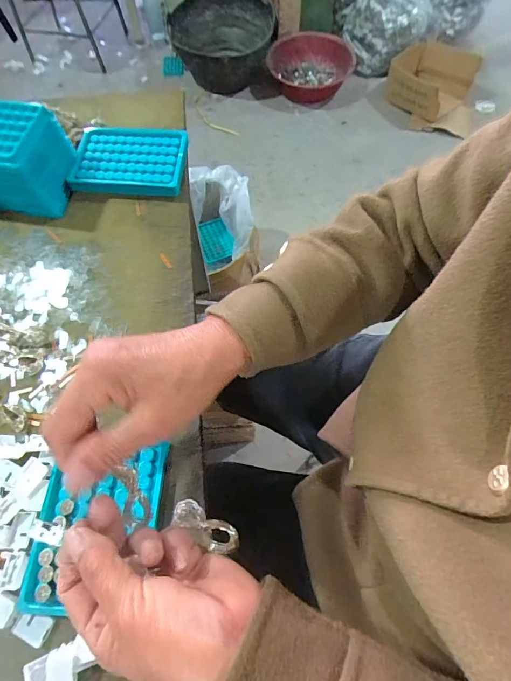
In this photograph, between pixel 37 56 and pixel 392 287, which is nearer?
pixel 392 287

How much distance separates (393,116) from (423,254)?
1560 millimetres

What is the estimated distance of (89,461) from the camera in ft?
0.70

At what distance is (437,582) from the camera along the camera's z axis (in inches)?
7.15

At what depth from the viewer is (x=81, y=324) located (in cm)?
39.5

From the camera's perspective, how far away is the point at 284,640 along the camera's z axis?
0.641 feet

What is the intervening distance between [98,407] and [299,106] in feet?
5.62

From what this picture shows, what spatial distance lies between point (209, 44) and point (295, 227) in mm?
993

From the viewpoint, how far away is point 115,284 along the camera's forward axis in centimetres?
41.3

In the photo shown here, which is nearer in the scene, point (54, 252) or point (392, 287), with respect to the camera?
point (392, 287)

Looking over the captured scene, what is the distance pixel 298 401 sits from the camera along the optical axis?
467 mm

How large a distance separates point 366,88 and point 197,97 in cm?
68.7

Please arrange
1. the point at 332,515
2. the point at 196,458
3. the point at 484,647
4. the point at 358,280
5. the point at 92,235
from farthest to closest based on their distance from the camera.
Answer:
the point at 92,235 → the point at 332,515 → the point at 196,458 → the point at 358,280 → the point at 484,647

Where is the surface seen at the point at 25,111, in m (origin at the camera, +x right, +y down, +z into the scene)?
(-0.242, -0.241, 0.407)

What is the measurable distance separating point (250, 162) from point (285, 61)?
23.18 inches

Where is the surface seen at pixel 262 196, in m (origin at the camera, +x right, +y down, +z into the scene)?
(0.024, -0.511, 1.373)

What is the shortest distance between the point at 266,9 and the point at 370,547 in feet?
5.99

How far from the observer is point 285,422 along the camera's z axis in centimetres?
47.6

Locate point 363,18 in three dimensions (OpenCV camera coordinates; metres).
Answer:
(0.415, -1.236, 1.482)

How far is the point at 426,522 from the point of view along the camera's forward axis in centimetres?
20.6

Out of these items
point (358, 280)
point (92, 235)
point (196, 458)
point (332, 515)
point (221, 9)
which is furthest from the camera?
point (221, 9)

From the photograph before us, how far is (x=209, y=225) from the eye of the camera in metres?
1.07

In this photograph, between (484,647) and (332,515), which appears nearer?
(484,647)
